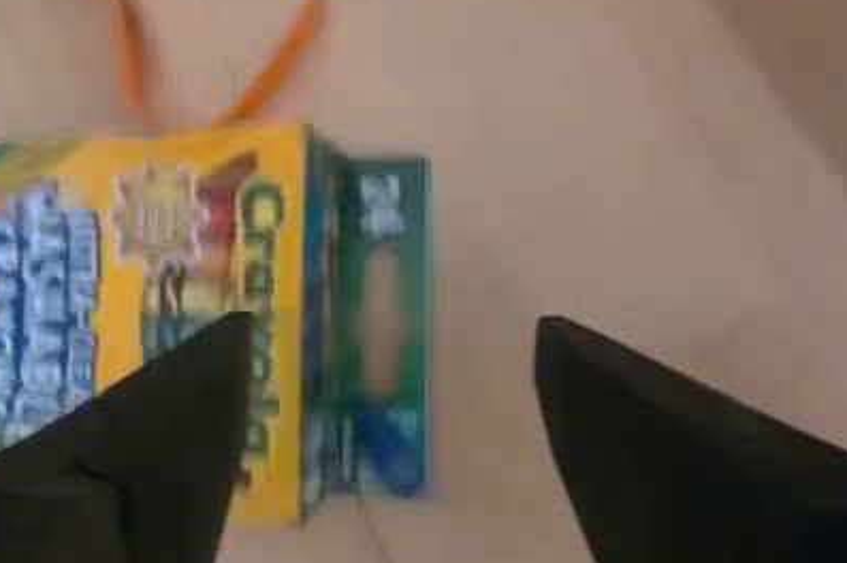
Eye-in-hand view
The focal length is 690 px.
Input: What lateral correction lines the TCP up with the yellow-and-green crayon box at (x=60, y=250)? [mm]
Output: Left by 65 millimeters.
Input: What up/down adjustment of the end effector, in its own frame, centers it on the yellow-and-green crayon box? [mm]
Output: Up by 4 millimeters.
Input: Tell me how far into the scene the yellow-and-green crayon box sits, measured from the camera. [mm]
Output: 132 millimeters.
